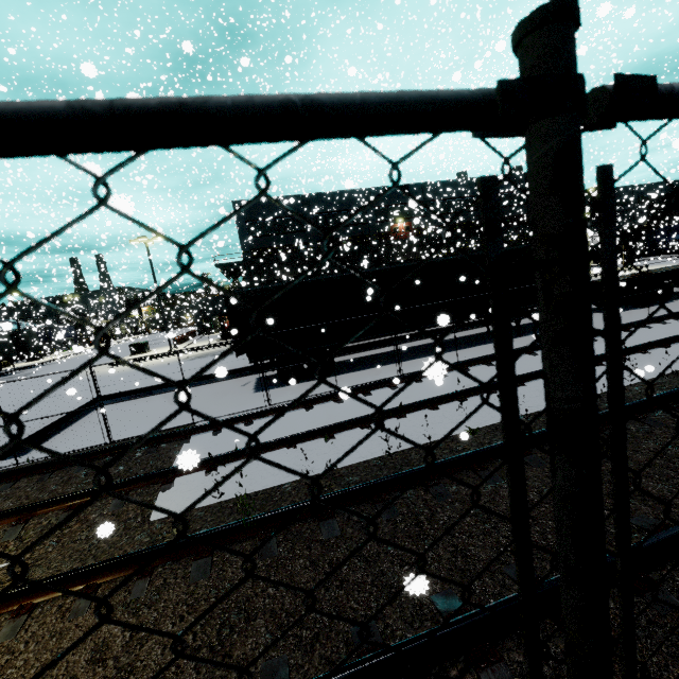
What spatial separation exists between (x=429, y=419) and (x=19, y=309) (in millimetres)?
90904

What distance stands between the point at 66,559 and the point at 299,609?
3.50 metres

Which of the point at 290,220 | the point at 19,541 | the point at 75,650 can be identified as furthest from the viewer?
the point at 290,220

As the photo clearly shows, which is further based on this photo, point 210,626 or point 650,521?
point 650,521

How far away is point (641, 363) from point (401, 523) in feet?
25.5

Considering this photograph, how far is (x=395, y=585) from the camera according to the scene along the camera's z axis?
3.23 m

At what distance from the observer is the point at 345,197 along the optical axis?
138ft

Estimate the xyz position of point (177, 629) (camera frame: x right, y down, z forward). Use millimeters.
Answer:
(-1497, 2684, 3141)

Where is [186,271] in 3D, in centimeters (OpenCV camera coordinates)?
(-16, -7, 34)

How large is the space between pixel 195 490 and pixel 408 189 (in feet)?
150

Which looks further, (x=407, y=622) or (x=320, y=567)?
(x=320, y=567)

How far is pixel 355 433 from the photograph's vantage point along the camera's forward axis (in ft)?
21.9

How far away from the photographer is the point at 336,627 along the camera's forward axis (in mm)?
2912

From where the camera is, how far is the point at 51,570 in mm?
4258

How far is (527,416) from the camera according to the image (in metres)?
6.50

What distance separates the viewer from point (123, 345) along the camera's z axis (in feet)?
189

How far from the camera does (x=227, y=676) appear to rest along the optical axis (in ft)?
8.75

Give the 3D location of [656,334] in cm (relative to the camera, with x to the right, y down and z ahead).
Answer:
(962, -15, 1031)

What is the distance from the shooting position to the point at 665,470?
13.8ft

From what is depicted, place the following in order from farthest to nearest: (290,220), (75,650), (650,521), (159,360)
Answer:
1. (290,220)
2. (159,360)
3. (650,521)
4. (75,650)

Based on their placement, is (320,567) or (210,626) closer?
(210,626)

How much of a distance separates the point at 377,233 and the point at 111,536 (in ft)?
140

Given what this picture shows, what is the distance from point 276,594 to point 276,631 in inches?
15.2
